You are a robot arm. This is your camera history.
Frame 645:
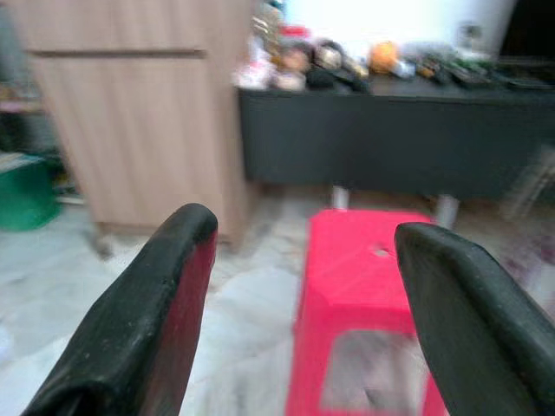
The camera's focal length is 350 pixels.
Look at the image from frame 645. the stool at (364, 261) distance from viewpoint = 63.5 centimetres
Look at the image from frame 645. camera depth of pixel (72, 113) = 107.9 centimetres
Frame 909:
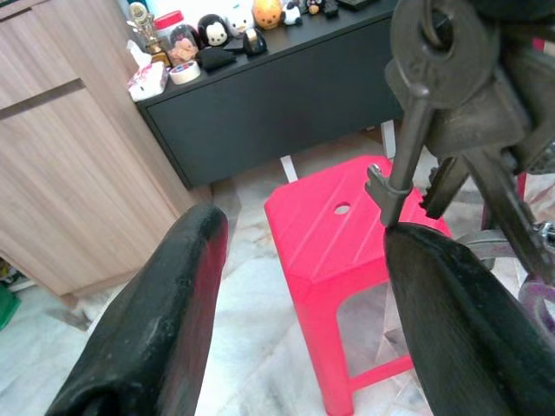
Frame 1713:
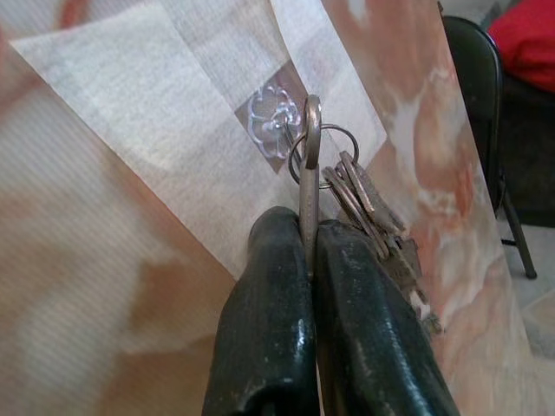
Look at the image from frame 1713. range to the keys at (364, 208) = 11.8 centimetres
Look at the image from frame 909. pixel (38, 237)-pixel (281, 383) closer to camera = pixel (281, 383)
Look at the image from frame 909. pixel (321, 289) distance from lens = 53.6 centimetres
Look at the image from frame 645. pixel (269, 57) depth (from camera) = 128.8 centimetres
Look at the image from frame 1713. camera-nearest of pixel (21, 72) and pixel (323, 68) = pixel (21, 72)
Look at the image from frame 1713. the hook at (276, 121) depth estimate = 11.3 centimetres
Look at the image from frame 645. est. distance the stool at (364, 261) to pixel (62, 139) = 104.3 centimetres
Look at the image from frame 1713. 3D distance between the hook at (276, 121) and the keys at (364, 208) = 4.1 centimetres
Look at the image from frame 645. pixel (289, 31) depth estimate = 119.3 centimetres
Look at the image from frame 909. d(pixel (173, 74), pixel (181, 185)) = 35.4 centimetres
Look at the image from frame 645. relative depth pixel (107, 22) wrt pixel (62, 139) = -22.5 centimetres
